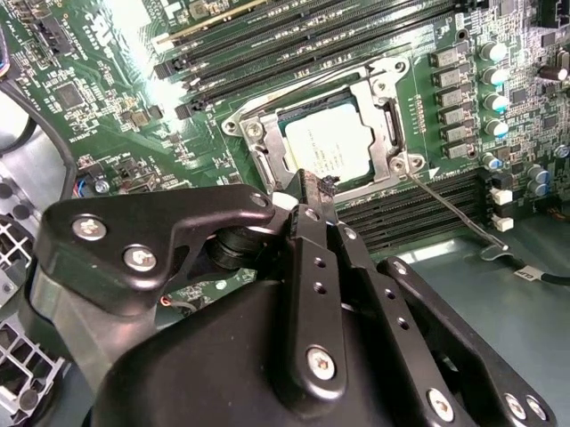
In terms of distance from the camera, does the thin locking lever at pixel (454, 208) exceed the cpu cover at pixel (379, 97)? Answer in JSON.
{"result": true}

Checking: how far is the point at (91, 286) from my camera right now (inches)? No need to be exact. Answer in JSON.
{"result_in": 3}

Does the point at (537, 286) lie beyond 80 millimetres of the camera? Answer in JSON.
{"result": true}

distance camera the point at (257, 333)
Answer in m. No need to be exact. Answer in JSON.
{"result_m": 0.07}

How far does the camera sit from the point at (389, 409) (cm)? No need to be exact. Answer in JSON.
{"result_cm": 7}

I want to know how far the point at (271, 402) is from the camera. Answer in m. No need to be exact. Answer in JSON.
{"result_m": 0.06}

